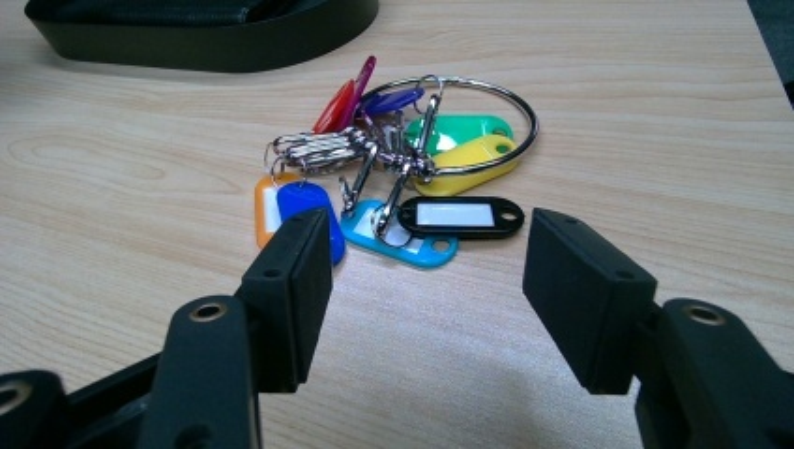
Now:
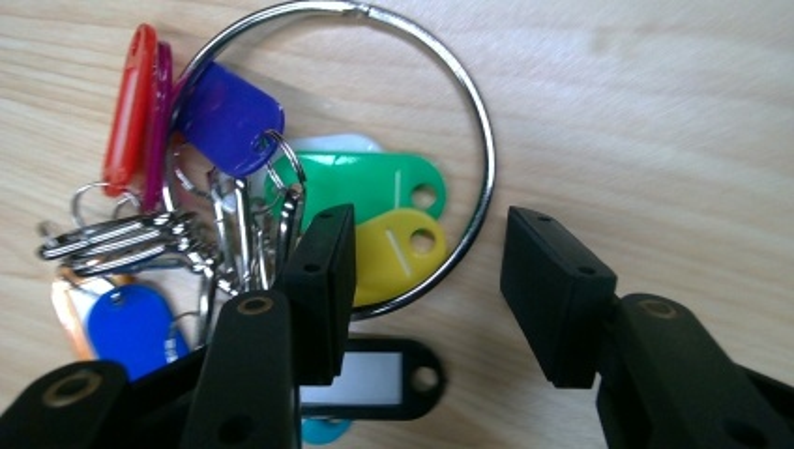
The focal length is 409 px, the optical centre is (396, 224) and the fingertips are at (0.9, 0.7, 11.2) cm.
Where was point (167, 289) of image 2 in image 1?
[328, 192]
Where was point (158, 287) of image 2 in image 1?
[323, 189]
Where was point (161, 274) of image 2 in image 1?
[327, 183]
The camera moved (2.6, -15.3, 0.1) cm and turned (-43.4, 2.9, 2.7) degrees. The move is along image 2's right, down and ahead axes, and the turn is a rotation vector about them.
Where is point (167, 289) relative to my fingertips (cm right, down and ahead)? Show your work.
Same point in image 1: (328, 192)
Lens distortion: small
Without the rotation = (328, 192) rotated by (43.4, -2.9, -2.7) degrees = (255, -225)
Disparity in y = -225 − 289 = -514 px
Pixels from centre = -225 − 224 = -449 px
Depth = (focal length × move down − pixels from centre × move ahead) / disparity = (409 × (-15.3) − (-449) × 0.1) / (-514) = (-6257.7 − (-44.9)) / (-514) = -6212.8 / (-514) = 12.1 cm
Right of the camera = (x − centre x) × depth / focal length = (167 − 396) × 12.1 / 409 = -6.8 cm
Down from the camera = (y − centre y) × depth / focal length = (289 − 224) × 12.1 / 409 = 1.9 cm
Offset = (right, down, depth) − fingertips = (-6.8, 1.9, 12.1) − (0.9, 0.7, 11.2) = (-7.7, 1.2, 0.9) cm
Between the fingers? no
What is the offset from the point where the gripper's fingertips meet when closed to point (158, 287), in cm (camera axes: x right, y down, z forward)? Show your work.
Same point in image 1: (323, 189)
Lens distortion: small
Without the rotation = (323, 189) rotated by (43.4, -2.9, -2.7) degrees = (246, -231)
Disparity in y = -231 − 287 = -518 px
Pixels from centre = -231 − 224 = -455 px
Depth = (focal length × move down − pixels from centre × move ahead) / disparity = (409 × (-15.3) − (-455) × 0.1) / (-518) = (-6257.7 − (-45.5)) / (-518) = -6212.2 / (-518) = 12.0 cm
Right of the camera = (x − centre x) × depth / focal length = (158 − 396) × 12.0 / 409 = -7.0 cm
Down from the camera = (y − centre y) × depth / focal length = (287 − 224) × 12.0 / 409 = 1.8 cm
Offset = (right, down, depth) − fingertips = (-7.0, 1.8, 12.0) − (0.9, 0.7, 11.2) = (-7.9, 1.1, 0.8) cm
Between the fingers? no
